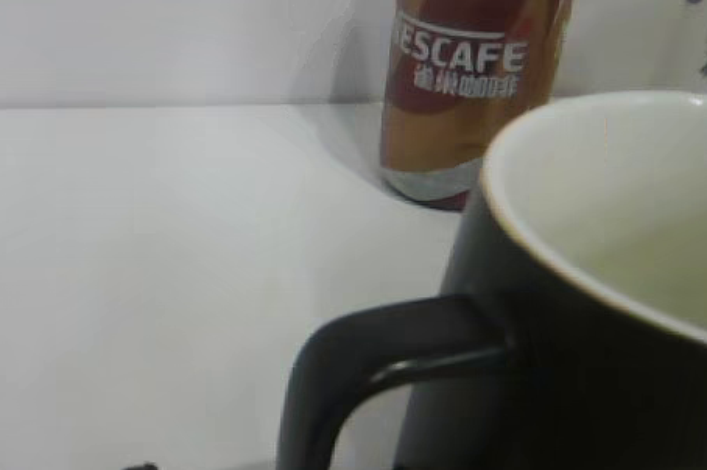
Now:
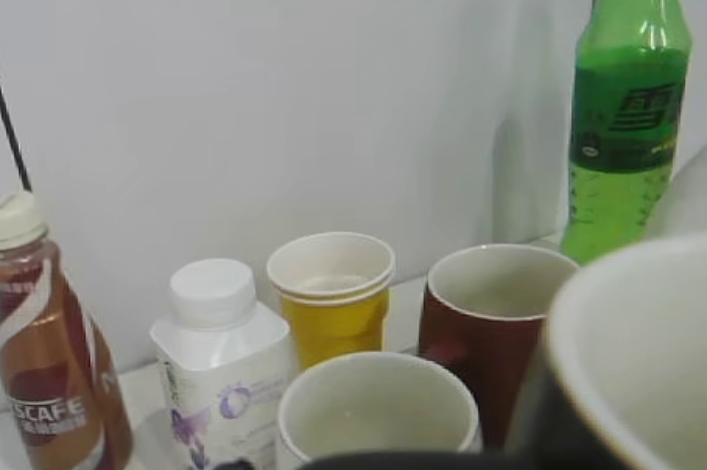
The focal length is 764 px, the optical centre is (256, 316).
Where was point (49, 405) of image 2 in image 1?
[479, 41]
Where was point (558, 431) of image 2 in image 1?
on the gripper
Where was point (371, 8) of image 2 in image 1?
out of view
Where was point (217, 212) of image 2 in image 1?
out of view
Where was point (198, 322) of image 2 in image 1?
out of view
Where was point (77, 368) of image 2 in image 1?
out of view
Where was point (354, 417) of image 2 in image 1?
out of view
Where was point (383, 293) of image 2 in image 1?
out of view
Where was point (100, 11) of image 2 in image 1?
out of view
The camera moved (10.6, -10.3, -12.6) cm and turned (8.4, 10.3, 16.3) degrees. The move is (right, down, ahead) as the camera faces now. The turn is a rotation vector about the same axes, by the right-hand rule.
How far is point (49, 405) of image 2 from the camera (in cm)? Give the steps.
In image 1: (479, 41)
Lens distortion: small
With the camera's turn undone = (479, 41) rotated by (-8.4, -10.3, -16.3) degrees = (267, 138)
Disparity in y = 138 - 405 = -267 px
Pixels from centre = 138 - 316 = -178 px
Depth = (focal length × move down - pixels from centre × move ahead) / disparity = (764 × (-10.3) - (-178) × (-12.6)) / (-267) = (-7869.2 - 2242.8) / (-267) = -10112 / (-267) = 37.9 cm
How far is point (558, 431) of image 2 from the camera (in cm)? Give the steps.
In image 1: it moves with the camera, so can't triangulate
Estimated depth ≈ 7.8 cm
